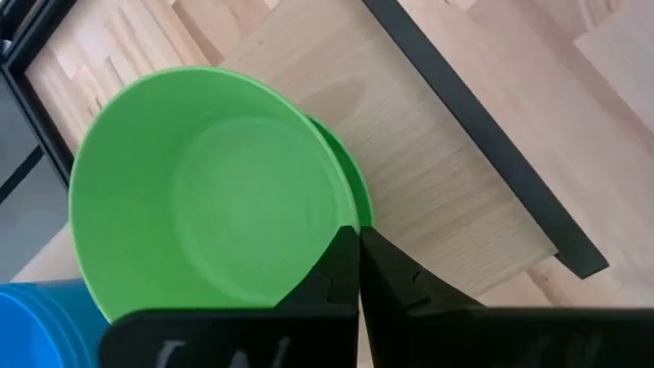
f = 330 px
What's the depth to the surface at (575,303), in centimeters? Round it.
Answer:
Depth: 28 centimeters.
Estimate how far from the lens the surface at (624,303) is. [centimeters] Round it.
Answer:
Around 27 centimeters.
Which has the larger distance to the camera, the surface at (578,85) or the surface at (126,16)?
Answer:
It would be the surface at (126,16).
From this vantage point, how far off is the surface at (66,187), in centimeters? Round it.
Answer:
Roughly 43 centimeters from the viewpoint.
